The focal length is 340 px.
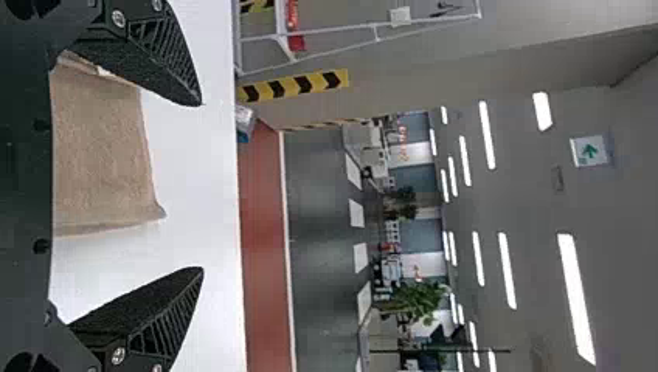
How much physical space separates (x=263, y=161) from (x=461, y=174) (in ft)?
25.922

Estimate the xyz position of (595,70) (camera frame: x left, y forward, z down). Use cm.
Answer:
(-177.6, 226.9, -77.7)

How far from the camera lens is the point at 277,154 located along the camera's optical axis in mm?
3246

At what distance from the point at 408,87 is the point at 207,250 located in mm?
2166

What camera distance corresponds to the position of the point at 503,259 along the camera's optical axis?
5.899 metres

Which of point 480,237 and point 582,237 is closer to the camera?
point 582,237

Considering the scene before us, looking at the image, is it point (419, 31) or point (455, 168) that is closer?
point (419, 31)

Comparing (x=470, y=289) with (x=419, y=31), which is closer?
(x=419, y=31)

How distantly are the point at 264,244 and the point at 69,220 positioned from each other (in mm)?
2581

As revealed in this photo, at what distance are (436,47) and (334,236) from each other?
3.667 meters

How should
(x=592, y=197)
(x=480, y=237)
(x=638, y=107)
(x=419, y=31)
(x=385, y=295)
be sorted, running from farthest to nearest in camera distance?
1. (x=385, y=295)
2. (x=480, y=237)
3. (x=592, y=197)
4. (x=638, y=107)
5. (x=419, y=31)

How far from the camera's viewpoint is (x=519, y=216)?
5047mm

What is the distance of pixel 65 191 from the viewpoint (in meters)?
0.256

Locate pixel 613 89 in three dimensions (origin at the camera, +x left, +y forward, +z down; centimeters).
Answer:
(-212.7, 253.8, -72.7)

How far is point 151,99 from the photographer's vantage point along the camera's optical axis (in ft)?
1.230

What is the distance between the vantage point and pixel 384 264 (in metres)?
9.475

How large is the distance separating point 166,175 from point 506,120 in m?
5.655

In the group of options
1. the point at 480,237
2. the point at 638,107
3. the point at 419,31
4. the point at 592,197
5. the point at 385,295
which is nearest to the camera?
the point at 419,31

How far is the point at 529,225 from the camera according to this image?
4.639m

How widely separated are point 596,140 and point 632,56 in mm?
711

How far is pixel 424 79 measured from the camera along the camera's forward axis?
2261 mm

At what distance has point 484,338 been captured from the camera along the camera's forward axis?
849.1 centimetres

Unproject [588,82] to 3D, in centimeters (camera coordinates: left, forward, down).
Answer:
(-188.3, 246.5, -75.3)
